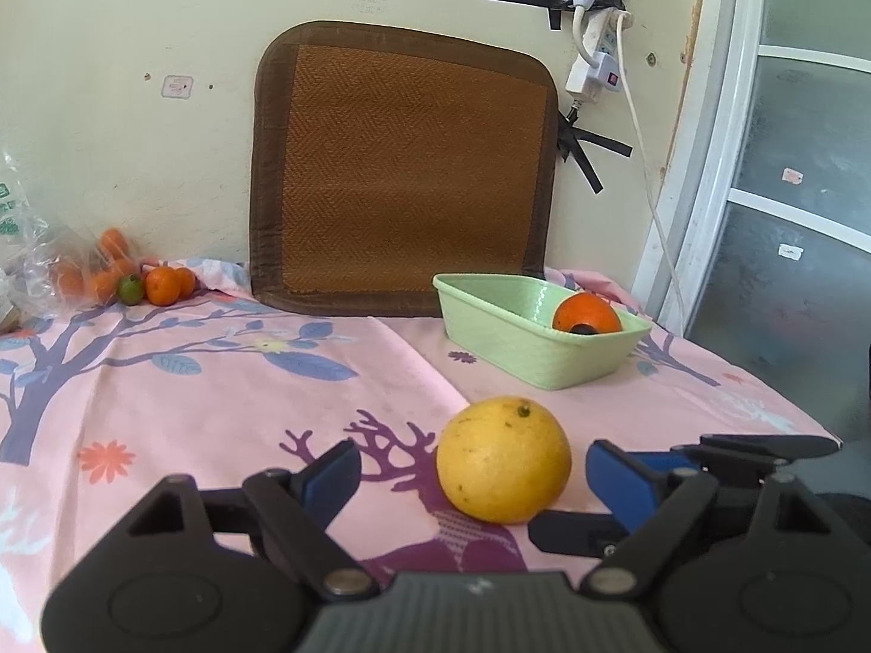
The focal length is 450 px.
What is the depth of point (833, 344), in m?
0.494
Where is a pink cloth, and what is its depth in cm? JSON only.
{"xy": [198, 399], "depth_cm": 22.8}
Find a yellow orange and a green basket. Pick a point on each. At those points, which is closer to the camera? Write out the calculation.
Yellow orange: at (504, 459), depth ≈ 18.5 cm
Green basket: at (529, 351), depth ≈ 34.6 cm
Compare the depths: 18.5 < 34.6
Closer to the camera: yellow orange
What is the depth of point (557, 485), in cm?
19.5
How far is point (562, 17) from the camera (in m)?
0.500
